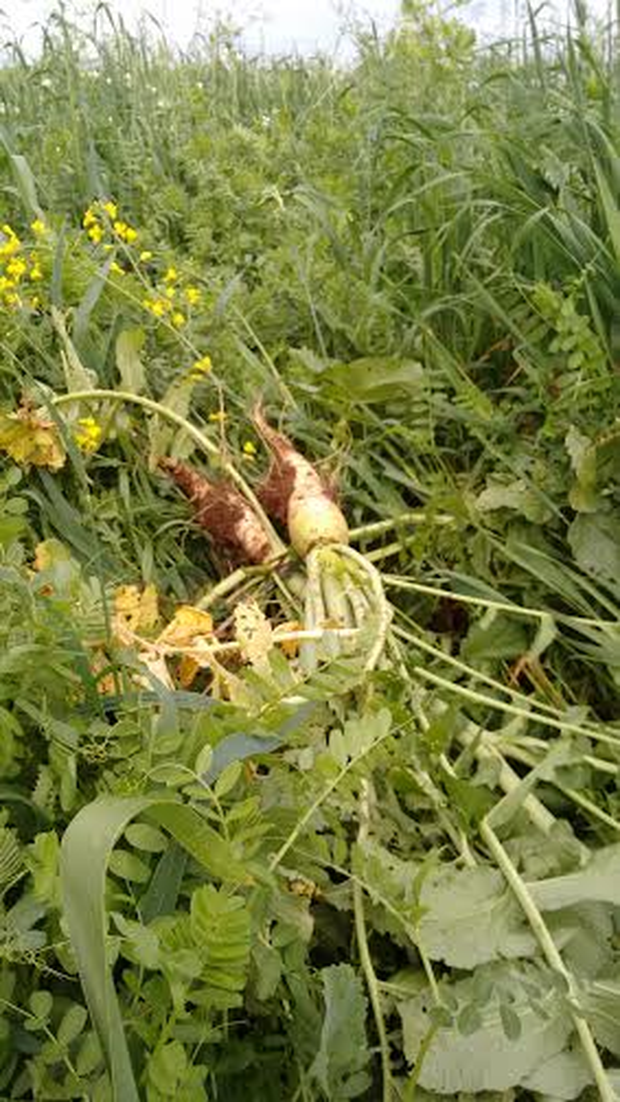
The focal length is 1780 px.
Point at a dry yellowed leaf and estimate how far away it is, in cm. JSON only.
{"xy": [253, 634], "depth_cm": 157.5}
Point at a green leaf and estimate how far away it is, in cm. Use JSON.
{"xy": [489, 1039], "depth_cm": 128.3}
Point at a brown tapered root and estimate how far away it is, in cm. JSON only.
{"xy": [222, 515], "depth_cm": 177.1}
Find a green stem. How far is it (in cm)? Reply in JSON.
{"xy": [191, 432], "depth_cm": 183.4}
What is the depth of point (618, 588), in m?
1.649
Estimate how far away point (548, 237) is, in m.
1.820
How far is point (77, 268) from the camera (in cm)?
196.1
